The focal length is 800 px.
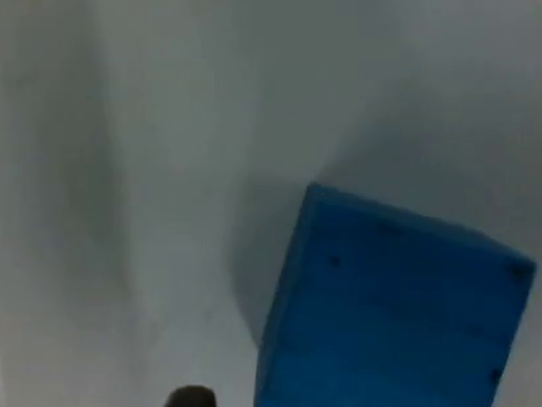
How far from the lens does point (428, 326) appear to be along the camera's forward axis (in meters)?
0.171

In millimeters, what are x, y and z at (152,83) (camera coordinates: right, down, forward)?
(-32, -33, 219)

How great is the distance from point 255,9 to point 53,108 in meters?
0.061

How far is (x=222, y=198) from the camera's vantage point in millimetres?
220

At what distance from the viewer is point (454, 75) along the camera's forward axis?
218 millimetres

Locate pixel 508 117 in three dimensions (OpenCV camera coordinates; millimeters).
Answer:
(64, -23, 219)

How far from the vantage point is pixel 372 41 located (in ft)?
0.715

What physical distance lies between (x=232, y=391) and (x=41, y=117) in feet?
0.304

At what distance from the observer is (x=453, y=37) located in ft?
0.715

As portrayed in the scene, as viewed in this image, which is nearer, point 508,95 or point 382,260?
point 382,260

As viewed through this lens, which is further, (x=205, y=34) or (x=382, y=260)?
(x=205, y=34)

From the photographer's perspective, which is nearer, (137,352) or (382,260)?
(382,260)

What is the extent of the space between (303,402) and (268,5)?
0.107m

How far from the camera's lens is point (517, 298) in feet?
0.562

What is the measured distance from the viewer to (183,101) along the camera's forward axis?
21.9 centimetres

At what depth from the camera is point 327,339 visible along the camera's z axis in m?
0.172

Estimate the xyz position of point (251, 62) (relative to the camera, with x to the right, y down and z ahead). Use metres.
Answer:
(-0.005, -0.038, 0.218)

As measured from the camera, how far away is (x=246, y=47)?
0.716 ft

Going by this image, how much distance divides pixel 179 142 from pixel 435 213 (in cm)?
7.3

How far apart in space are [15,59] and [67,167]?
0.106ft

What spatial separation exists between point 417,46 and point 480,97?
0.072 feet
